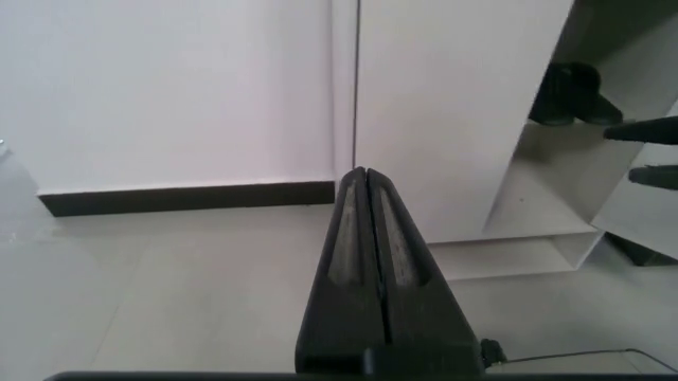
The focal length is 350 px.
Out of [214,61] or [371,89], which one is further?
[214,61]

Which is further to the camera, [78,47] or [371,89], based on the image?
[78,47]

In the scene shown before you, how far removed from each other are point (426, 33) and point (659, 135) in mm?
251

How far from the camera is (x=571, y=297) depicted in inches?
20.46

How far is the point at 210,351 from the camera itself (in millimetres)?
443

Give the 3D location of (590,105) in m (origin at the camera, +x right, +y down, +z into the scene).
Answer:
(0.312, -0.111, 0.423)

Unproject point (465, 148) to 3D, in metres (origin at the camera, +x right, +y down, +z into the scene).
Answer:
(0.143, -0.052, 0.389)

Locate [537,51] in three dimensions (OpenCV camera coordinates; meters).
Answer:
(0.188, -0.136, 0.324)

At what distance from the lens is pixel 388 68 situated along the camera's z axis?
0.318 m

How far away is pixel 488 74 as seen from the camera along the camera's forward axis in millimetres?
334

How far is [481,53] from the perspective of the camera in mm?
319

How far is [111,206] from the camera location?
617 millimetres

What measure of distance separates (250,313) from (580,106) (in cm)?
50.7

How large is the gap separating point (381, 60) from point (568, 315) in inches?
18.00

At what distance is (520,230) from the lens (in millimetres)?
495

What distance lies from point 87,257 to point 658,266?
3.052ft

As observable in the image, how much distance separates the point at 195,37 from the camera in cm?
46.2

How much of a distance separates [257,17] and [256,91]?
0.105 m

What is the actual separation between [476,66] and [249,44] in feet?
1.002

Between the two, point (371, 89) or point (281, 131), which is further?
point (281, 131)

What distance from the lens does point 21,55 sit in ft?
1.501
